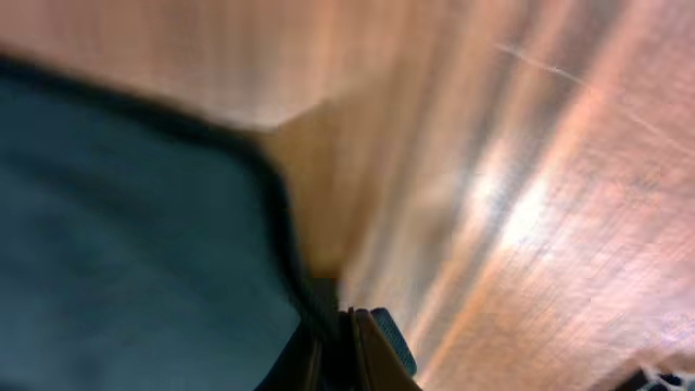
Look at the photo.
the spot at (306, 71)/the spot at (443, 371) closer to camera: The spot at (306, 71).
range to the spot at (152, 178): 104 mm.
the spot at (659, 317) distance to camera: 126 mm.
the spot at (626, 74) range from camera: 80 mm.
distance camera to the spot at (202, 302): 135 mm.
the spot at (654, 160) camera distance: 91 mm.
